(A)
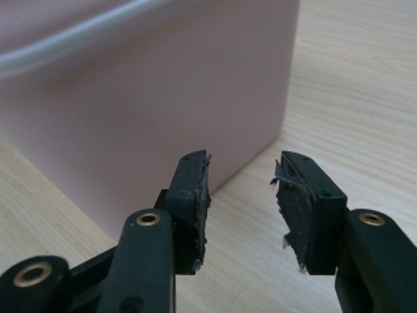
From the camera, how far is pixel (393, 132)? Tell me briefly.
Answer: Approximately 8.1 inches.
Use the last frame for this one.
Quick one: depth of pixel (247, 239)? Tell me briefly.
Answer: Around 6.6 inches.
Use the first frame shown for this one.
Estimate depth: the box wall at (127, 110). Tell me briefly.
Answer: Approximately 4.4 inches.
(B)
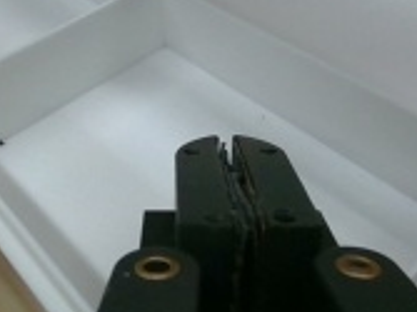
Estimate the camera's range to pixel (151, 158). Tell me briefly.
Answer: About 5.5 inches.
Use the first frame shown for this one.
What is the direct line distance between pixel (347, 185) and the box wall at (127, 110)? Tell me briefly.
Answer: ~5.8 inches
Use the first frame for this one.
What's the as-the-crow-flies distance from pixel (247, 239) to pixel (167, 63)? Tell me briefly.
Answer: I'd say 4.4 inches.
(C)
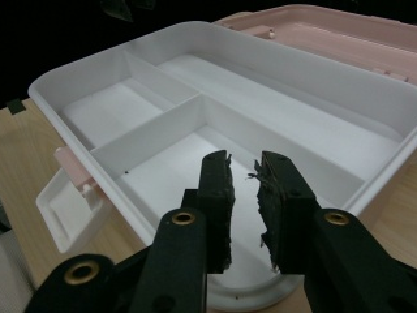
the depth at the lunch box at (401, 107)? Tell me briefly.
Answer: Close to 6.0 inches.
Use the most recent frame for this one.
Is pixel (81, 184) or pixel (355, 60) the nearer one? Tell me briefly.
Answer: I'd say pixel (81, 184).
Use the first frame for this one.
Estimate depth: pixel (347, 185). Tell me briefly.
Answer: Roughly 7.2 inches.
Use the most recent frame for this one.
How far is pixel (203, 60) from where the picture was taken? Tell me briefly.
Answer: Approximately 10.2 inches.
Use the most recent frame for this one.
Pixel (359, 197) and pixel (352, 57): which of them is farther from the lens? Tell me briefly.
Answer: Looks like pixel (352, 57).
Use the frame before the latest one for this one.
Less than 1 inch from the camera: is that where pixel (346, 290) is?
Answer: no
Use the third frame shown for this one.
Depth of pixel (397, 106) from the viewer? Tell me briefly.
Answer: Estimated at 6.0 inches.
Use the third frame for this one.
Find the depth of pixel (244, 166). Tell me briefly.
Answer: Maybe 6.3 inches.
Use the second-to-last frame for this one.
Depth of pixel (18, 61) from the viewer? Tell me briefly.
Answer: Depth: 5.4 inches.
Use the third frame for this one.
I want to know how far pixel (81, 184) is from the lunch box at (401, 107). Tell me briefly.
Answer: My estimate is 6.7 inches.
